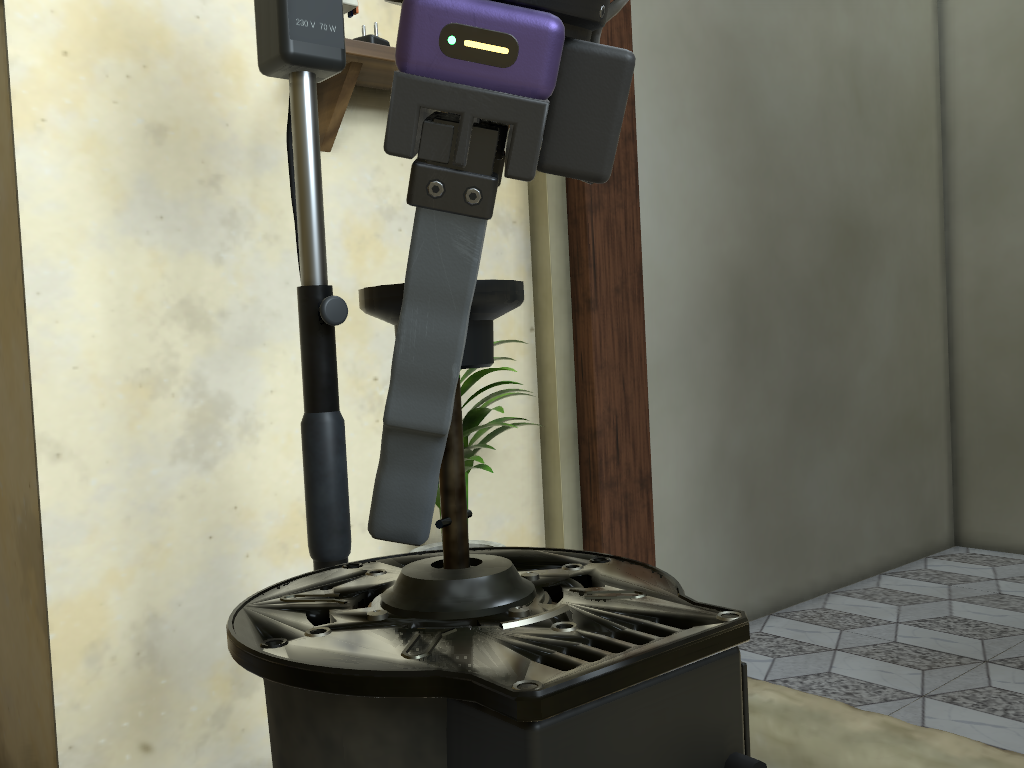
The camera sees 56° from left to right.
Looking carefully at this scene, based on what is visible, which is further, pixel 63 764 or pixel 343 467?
pixel 63 764

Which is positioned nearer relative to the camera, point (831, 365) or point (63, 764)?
point (63, 764)

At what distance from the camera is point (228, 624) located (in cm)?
27.5

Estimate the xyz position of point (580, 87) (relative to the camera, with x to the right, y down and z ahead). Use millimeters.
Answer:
(18, -79, 256)

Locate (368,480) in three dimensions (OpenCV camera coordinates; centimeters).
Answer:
(-18.8, 12.6, 125.8)

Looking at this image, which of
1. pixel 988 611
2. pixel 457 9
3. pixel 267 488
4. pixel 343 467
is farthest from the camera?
pixel 988 611

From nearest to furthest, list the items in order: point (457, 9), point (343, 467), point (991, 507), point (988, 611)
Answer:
point (457, 9) < point (343, 467) < point (988, 611) < point (991, 507)

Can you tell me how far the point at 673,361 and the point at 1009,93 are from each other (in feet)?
3.735

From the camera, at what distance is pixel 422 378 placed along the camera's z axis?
0.851 feet

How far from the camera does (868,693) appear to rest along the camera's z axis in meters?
1.403

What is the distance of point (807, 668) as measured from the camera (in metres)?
1.519

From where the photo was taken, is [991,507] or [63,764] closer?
[63,764]

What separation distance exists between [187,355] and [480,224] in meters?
0.933

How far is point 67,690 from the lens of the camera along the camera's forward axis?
1021mm

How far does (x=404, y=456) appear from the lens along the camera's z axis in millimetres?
270

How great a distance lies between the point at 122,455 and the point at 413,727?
3.001ft

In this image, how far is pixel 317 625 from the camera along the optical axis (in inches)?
11.34

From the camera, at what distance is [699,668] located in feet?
0.811

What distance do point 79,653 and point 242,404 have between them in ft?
1.057

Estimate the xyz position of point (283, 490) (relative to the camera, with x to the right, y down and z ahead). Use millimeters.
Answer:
(-281, 131, 1181)

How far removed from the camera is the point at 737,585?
1.761m

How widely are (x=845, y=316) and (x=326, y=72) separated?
1.398 meters

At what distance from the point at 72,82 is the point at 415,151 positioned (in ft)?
3.074
